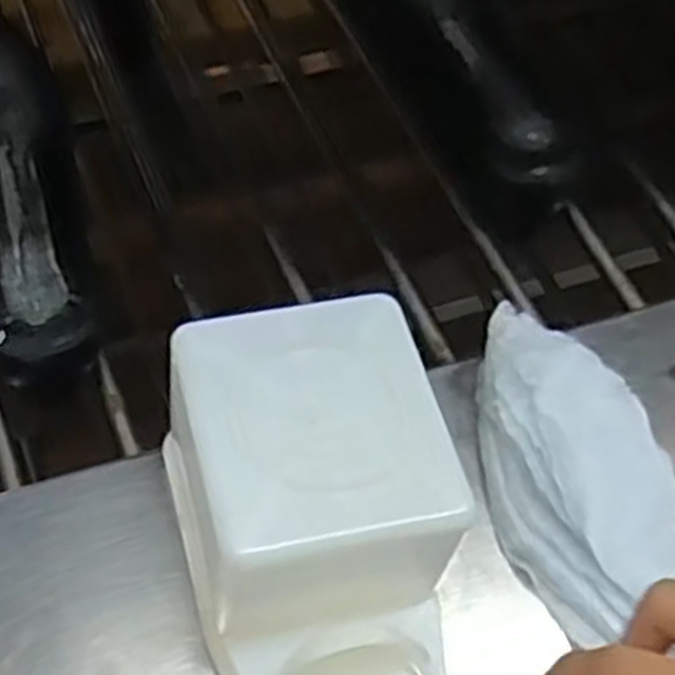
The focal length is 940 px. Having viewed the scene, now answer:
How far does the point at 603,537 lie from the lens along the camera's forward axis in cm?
43.0

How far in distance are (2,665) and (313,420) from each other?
180 millimetres

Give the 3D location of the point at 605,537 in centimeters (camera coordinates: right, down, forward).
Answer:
(11.8, 9.0, 43.0)

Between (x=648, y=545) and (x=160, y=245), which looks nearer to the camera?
(x=648, y=545)

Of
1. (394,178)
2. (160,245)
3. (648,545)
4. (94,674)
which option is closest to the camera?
(94,674)

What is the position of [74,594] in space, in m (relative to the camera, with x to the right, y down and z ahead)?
(-0.122, 0.119, 0.416)

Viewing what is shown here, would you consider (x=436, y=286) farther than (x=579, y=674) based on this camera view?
Yes

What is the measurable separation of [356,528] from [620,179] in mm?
455

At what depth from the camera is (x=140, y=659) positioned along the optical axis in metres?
0.397

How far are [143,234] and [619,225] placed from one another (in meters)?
0.336

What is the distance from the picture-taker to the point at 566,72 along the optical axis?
0.753 metres

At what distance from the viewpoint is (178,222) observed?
59.9 cm

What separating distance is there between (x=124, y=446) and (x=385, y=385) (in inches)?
7.62

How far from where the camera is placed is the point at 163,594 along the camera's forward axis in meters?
0.421

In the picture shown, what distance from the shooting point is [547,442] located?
0.448 meters

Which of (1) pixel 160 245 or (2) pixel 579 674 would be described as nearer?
(2) pixel 579 674

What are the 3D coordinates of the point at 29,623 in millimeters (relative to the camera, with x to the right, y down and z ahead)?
(-139, 129, 403)

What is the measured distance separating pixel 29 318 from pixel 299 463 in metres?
0.210

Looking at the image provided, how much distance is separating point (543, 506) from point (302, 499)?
0.151m

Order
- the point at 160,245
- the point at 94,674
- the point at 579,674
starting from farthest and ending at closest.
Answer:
the point at 160,245, the point at 94,674, the point at 579,674

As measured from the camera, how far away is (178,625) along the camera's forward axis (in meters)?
0.411

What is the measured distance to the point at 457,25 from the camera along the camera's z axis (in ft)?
2.108

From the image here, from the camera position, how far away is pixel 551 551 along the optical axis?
43.9 centimetres
